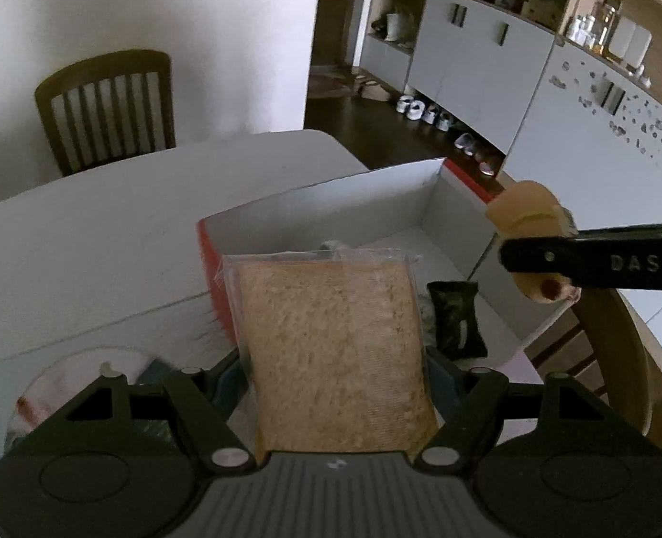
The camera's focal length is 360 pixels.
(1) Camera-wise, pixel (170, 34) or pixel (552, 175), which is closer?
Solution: pixel (170, 34)
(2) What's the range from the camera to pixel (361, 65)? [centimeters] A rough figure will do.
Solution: roughly 274 cm
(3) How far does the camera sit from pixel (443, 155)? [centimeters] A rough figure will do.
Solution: roughly 210 cm
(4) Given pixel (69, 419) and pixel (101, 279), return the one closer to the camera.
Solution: pixel (69, 419)
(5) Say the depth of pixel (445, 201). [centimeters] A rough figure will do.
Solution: roughly 41 cm
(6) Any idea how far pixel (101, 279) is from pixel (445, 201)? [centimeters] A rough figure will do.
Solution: roughly 41 cm
